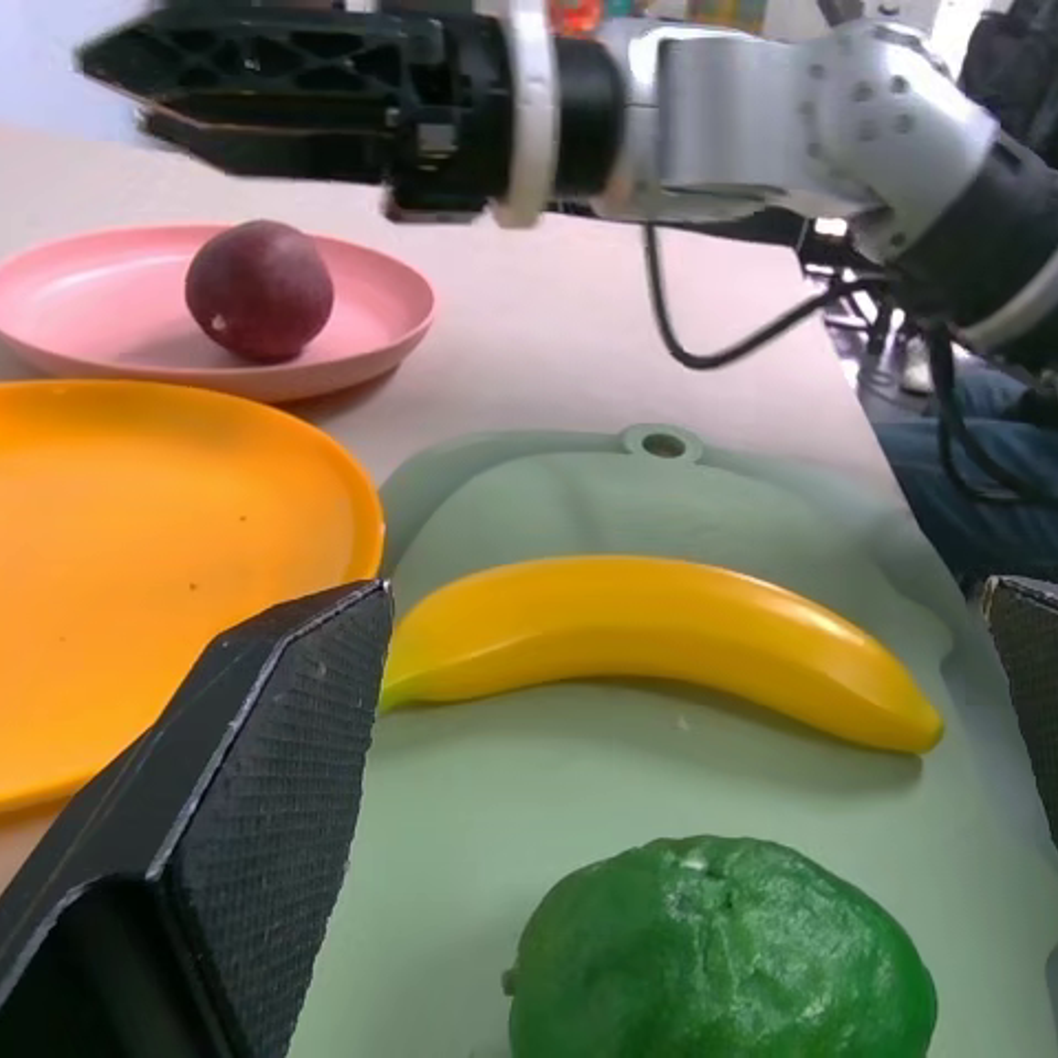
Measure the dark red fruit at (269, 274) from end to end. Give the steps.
Physical size ≈ 6.2 cm
Edge pixels: (222, 348), (298, 229)
Size in pixels = √((298 - 222)² + (348 - 229)²) = 141 px
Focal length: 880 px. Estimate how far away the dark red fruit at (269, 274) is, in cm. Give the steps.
Depth = focal length · physical size / size in pixels = 880 · 6.2 / 141 = 38.7 cm
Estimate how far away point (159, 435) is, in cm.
31.8
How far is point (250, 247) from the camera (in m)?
0.370
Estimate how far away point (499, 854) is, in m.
0.194
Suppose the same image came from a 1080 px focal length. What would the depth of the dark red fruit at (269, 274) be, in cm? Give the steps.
Depth = focal length · physical size / size in pixels = 1080 · 6.2 / 141 = 47.5 cm
